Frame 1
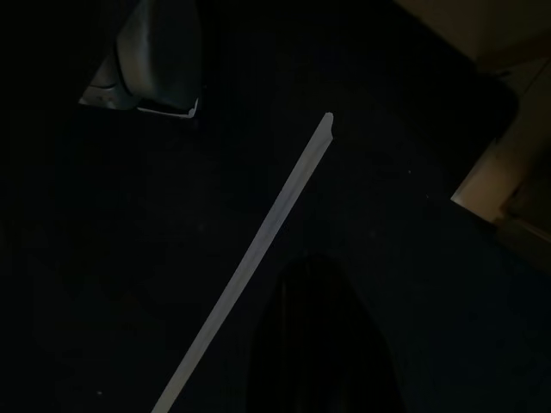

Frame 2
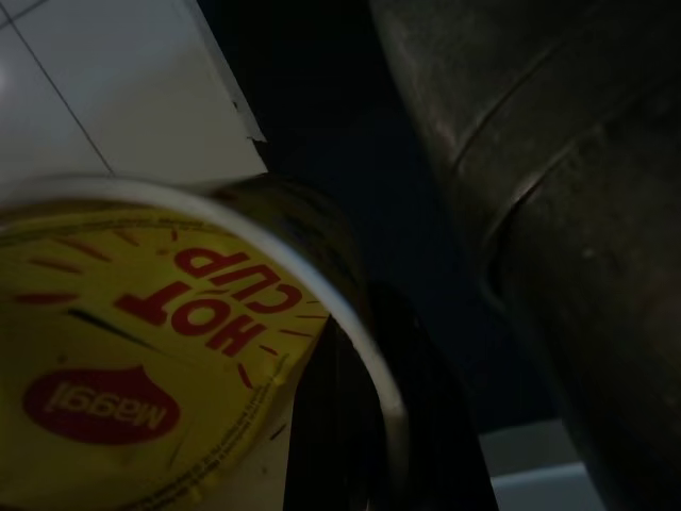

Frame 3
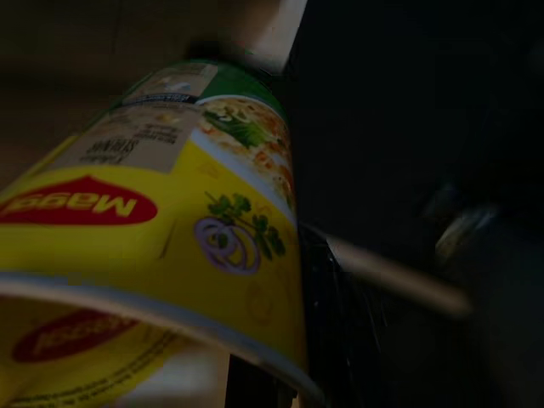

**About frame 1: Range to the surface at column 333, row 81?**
49.9 cm

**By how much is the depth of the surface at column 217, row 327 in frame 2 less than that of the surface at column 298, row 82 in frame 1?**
37.9 cm

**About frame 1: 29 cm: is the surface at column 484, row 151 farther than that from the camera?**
yes

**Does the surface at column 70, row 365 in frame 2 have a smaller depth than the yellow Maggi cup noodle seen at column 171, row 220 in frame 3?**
no

